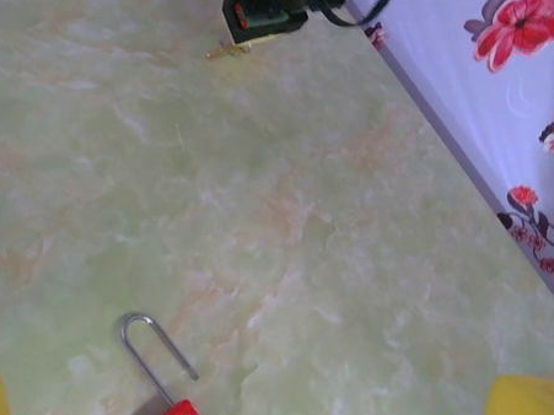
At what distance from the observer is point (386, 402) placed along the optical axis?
378 mm

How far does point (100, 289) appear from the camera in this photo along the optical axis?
0.294m

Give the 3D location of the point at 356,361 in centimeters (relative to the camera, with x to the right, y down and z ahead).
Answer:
(6.2, 12.1, 38.1)

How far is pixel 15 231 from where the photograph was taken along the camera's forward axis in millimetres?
281

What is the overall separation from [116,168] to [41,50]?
111 millimetres

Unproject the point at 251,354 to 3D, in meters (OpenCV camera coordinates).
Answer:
(-0.018, 0.102, 0.332)

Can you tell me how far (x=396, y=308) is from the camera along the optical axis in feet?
1.427

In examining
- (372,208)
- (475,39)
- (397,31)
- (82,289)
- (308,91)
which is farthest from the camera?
(397,31)

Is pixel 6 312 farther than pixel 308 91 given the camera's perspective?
No

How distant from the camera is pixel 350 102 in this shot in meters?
0.555

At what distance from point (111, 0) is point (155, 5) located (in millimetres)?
45

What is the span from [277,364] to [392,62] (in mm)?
489

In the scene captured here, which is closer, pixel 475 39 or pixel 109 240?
pixel 109 240

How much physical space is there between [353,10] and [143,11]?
14.23 inches

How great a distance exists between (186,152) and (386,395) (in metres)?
0.249

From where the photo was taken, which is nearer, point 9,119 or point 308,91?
point 9,119

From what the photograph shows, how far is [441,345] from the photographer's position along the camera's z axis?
44.5cm

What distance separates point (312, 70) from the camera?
0.544 m

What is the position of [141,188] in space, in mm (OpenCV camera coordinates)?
(-99, -14, 347)

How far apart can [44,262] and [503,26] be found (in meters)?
0.570

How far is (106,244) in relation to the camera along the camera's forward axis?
0.310 metres

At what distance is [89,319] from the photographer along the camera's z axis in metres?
0.281

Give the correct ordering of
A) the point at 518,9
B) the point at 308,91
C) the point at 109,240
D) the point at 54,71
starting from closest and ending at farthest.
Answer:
1. the point at 109,240
2. the point at 54,71
3. the point at 308,91
4. the point at 518,9
